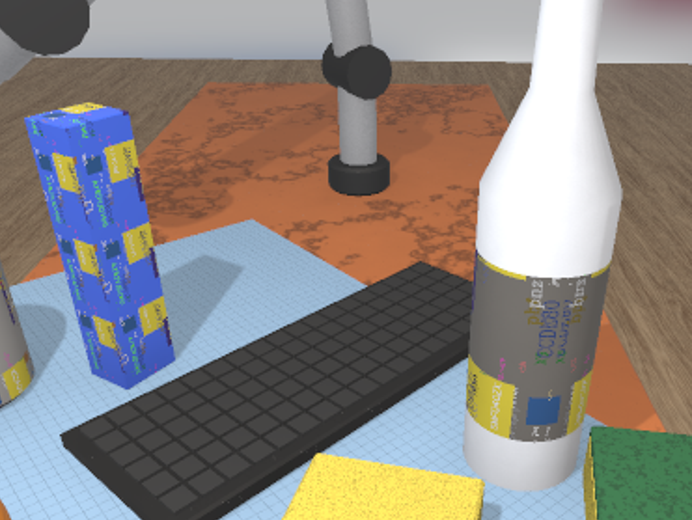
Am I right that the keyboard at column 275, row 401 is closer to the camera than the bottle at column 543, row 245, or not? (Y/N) N
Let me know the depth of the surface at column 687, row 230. 2299 mm
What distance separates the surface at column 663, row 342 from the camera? 1700 mm
